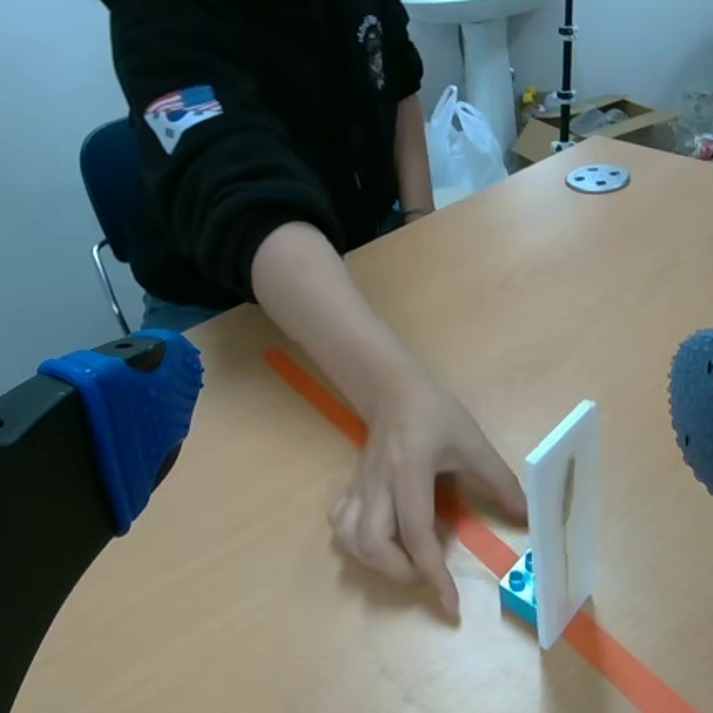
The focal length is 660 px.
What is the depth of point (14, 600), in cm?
7.8
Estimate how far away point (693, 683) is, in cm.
32.8
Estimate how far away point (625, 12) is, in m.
2.275
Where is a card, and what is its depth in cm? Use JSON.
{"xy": [562, 522], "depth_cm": 30.9}
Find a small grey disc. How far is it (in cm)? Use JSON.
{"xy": [595, 180], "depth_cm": 81.5}
